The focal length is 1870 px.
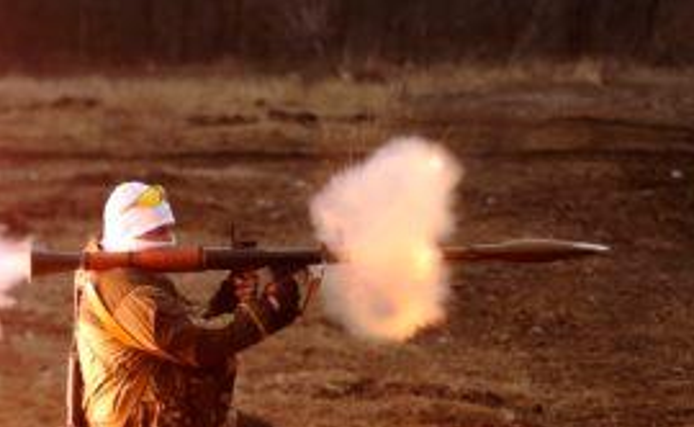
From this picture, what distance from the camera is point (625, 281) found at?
61.5 feet

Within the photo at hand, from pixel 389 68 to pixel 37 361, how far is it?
2669 centimetres

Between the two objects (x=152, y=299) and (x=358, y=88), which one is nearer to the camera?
(x=152, y=299)

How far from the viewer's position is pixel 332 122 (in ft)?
95.1

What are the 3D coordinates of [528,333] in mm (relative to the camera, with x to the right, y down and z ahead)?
(1587, 1050, 16800)

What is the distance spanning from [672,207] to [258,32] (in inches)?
1441

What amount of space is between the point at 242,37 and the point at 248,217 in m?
37.6

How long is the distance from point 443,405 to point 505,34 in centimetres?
4222

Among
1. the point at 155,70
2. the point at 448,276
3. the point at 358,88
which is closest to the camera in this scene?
the point at 448,276

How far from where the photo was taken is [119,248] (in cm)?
791

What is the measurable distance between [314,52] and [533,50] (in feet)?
21.9

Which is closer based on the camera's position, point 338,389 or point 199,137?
point 338,389

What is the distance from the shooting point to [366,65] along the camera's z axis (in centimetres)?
4192

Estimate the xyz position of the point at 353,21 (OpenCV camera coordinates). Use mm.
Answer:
(207, -5992, 58631)

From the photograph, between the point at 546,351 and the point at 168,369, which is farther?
the point at 546,351

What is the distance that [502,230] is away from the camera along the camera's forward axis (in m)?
20.8

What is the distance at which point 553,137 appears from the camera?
87.6 ft

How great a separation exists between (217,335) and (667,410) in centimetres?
674

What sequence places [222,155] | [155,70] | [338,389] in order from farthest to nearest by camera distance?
1. [155,70]
2. [222,155]
3. [338,389]

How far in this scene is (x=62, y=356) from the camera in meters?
15.1

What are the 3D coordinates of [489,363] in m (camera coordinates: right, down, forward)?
(1.16, 1.23, 15.59)

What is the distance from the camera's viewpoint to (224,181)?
22735 mm

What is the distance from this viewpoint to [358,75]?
39346 millimetres
